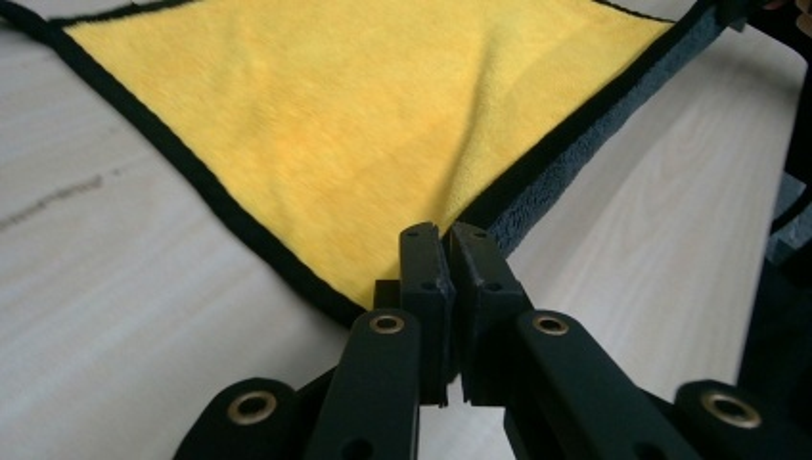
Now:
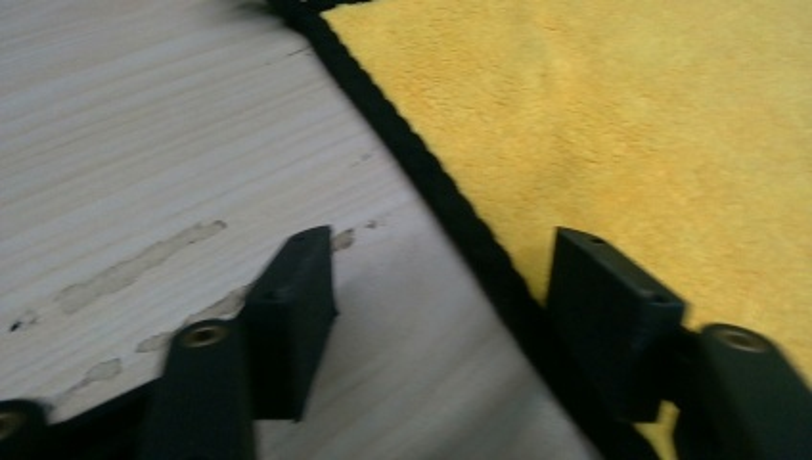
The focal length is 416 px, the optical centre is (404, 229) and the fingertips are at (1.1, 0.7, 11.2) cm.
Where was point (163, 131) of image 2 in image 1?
out of view
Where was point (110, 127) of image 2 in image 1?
out of view
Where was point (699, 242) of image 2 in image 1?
[335, 158]
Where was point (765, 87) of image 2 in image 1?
[384, 73]
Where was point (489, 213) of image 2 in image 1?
[204, 155]
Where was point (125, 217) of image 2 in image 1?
out of view
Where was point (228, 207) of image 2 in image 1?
out of view
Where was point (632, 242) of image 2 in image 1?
[297, 163]
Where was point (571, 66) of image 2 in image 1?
[265, 64]
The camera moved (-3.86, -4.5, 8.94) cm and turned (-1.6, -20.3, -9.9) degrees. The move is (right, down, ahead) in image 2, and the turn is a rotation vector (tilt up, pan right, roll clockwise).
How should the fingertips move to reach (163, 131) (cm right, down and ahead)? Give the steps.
In image 1: out of view, so can't triangulate
Depth ≈ 13.9 cm
Right of the camera = (x - centre x) · depth / focal length = (163 - 404) · 13.9 / 416 = -8.1 cm
Down from the camera = (y - centre y) · depth / focal length = (131 - 229) · 13.9 / 416 = -3.3 cm
From the fingertips = (right, down, depth) - fingertips = (-8.1, -3.3, 13.9) - (1.1, 0.7, 11.2) = (-9.2, -4.0, 2.7) cm
Between the fingers? no
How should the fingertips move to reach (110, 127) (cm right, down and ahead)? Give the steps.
In image 1: out of view, so can't triangulate
Depth ≈ 14.0 cm
Right of the camera = (x - centre x) · depth / focal length = (110 - 404) · 14.0 / 416 = -9.9 cm
Down from the camera = (y - centre y) · depth / focal length = (127 - 229) · 14.0 / 416 = -3.4 cm
From the fingertips = (right, down, depth) - fingertips = (-9.9, -3.4, 14.0) - (1.1, 0.7, 11.2) = (-11.0, -4.1, 2.8) cm
Between the fingers? no
